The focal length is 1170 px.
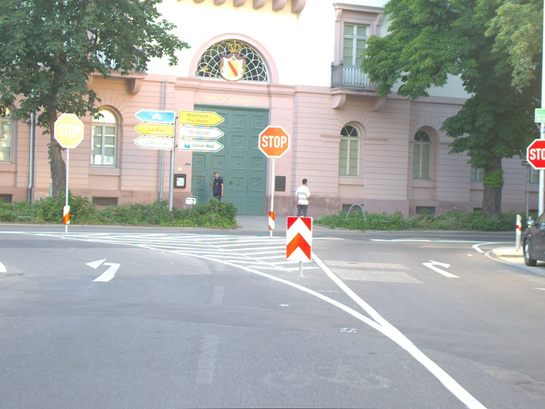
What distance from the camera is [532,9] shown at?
35.7 metres

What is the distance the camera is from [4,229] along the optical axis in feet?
105

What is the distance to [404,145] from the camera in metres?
51.2

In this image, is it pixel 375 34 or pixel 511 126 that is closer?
pixel 511 126

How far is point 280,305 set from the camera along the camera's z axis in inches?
606

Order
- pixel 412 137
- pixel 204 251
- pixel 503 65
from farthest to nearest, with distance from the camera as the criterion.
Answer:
pixel 412 137
pixel 503 65
pixel 204 251

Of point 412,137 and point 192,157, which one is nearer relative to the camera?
point 192,157

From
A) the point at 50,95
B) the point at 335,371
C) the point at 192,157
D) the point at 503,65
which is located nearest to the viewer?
the point at 335,371

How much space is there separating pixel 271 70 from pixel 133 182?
8649mm

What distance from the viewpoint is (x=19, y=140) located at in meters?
45.5

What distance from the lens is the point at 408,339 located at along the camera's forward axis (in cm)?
1218

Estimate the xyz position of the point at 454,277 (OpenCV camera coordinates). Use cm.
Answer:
(341, 137, 2189)

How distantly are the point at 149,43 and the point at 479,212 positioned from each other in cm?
1600

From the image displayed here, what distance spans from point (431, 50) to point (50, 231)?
704 inches

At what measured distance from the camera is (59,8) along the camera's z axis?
3943cm

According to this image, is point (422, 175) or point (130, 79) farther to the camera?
point (422, 175)

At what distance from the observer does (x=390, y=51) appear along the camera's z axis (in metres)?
46.0

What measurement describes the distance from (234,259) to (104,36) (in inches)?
730

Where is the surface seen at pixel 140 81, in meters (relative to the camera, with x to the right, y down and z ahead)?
(-5.22, -4.83, 46.23)

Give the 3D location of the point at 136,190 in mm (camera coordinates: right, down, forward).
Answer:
(-5385, -537, 46226)

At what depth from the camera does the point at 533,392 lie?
929cm

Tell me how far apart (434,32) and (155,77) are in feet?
36.3

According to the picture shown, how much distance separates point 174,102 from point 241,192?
4.92m
